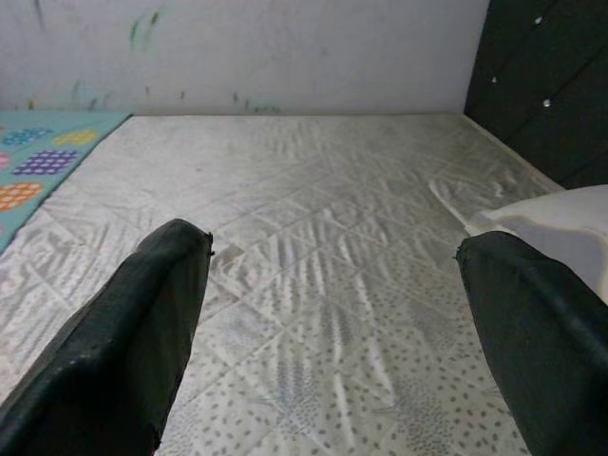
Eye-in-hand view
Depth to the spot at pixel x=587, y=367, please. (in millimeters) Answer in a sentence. The camera is separated from the spot at pixel x=587, y=367 by 61 mm.
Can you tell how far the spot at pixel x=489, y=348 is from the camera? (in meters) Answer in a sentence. Along the camera's viewing axis, the spot at pixel x=489, y=348 is 0.092 m out.
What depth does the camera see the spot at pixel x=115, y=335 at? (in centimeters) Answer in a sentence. Along the camera's viewing axis, the spot at pixel x=115, y=335 is 5.8 cm out.
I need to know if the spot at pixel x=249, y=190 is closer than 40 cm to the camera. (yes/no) no
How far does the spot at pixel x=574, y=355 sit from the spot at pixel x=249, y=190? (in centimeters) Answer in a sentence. The distance of the spot at pixel x=249, y=190 from the spot at pixel x=574, y=355 is about 86.0 cm.
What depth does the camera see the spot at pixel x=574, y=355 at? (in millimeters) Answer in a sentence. The distance between the lens and the spot at pixel x=574, y=355 is 63 mm.
